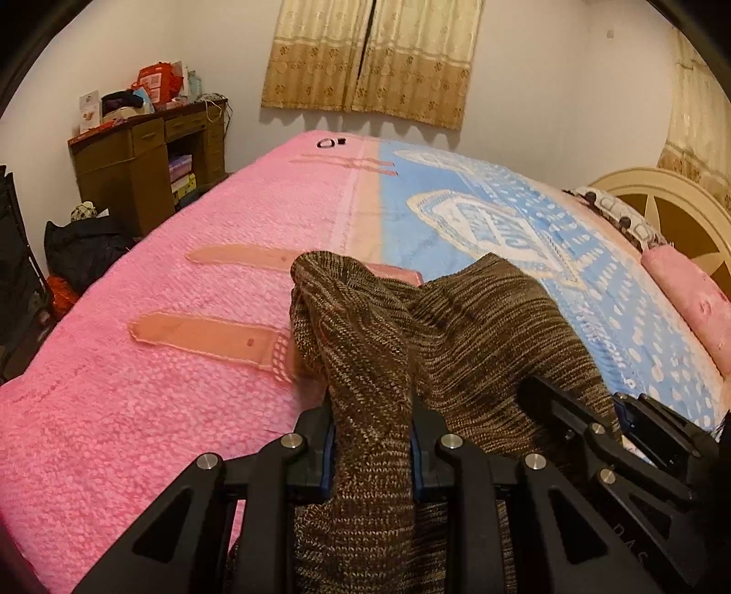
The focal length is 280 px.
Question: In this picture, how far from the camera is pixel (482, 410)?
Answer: Its depth is about 0.13 m.

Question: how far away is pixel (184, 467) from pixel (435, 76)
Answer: ~2.25 m

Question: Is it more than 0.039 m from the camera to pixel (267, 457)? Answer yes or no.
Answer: Yes

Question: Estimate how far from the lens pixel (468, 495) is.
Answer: The camera is 0.06 m from pixel (468, 495).

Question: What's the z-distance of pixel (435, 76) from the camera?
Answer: It's 1.41 m away.

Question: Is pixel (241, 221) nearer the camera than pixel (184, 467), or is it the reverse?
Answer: Pixel (184, 467).

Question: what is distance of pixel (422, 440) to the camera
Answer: 0.08 m from the camera.

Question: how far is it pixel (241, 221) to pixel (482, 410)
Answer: Best guess: 0.36 m.

